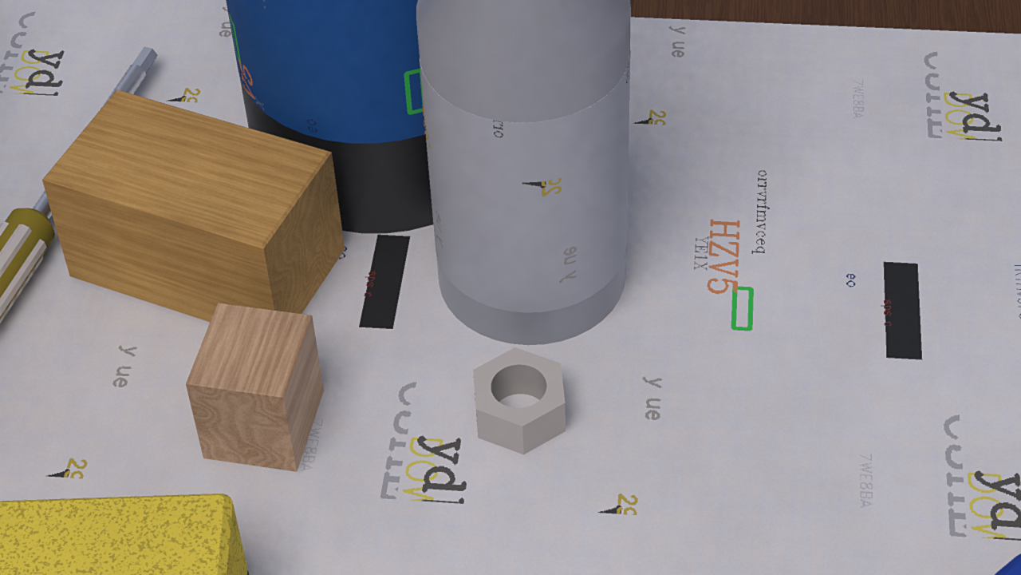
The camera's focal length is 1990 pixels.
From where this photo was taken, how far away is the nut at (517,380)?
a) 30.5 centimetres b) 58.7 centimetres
b
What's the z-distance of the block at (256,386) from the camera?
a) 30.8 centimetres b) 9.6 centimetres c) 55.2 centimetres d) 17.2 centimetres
c
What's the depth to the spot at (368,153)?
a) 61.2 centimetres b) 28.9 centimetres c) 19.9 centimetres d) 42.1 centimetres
a
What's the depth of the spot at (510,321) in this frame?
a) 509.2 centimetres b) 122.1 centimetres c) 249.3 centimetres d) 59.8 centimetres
d
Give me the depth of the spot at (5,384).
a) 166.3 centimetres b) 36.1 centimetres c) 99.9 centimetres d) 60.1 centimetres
d
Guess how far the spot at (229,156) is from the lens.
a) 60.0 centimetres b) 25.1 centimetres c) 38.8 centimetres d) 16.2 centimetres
a
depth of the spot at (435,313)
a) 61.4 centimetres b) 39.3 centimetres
a
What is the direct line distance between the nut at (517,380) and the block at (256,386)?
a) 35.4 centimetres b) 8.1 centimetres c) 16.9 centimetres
b
